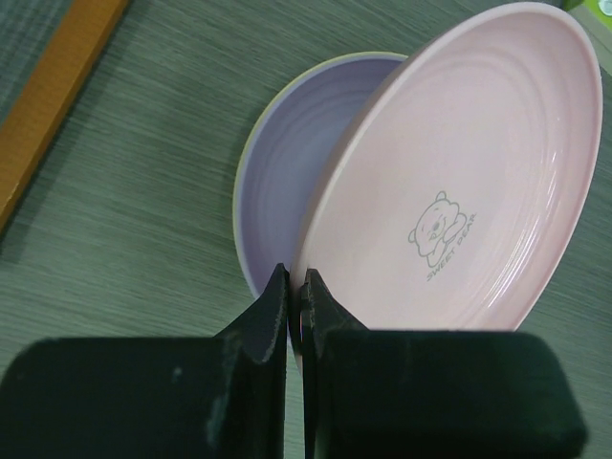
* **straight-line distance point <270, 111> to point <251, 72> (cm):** 6.0
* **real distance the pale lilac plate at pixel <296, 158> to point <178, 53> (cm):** 9.9
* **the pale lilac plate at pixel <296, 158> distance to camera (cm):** 25.4
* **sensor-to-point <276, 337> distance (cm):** 8.2
